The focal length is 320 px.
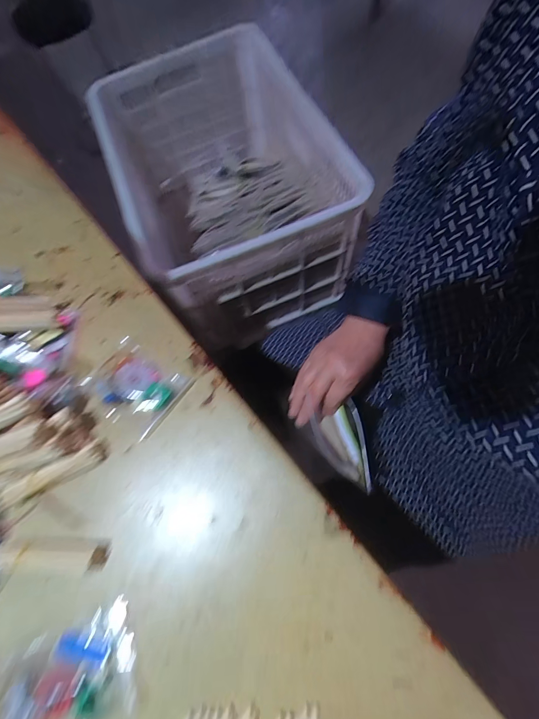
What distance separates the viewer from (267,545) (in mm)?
300

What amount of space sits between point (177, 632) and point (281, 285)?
0.570 meters

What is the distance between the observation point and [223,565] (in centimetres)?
29.8

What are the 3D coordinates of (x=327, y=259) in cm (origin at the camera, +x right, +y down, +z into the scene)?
(12.0, -20.6, 65.2)

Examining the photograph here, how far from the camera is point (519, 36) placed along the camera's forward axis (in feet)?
0.651

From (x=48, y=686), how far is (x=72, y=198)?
569mm

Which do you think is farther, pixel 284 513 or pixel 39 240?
pixel 39 240

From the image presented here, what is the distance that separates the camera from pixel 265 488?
0.314 m

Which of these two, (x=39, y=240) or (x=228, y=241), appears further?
(x=228, y=241)

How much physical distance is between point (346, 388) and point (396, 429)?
0.110 metres

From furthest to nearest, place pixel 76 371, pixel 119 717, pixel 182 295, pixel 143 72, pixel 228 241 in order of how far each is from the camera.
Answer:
pixel 143 72 > pixel 228 241 > pixel 182 295 > pixel 76 371 > pixel 119 717

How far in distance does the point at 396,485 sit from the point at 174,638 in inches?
12.43

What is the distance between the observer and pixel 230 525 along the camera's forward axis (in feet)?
1.009

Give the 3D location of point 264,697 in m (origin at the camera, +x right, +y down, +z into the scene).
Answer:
(-0.004, 0.278, 0.261)

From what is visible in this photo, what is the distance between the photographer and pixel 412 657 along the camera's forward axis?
0.843ft

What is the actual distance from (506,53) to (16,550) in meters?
0.560

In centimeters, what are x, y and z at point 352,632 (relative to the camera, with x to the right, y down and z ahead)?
(7.0, 22.8, 26.6)

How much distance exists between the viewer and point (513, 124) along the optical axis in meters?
0.190

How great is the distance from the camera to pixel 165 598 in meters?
0.289

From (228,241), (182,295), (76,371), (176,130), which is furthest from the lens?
(176,130)

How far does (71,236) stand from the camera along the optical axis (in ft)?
1.479

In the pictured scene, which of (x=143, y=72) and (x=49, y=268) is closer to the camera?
(x=49, y=268)

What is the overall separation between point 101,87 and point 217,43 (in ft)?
0.961
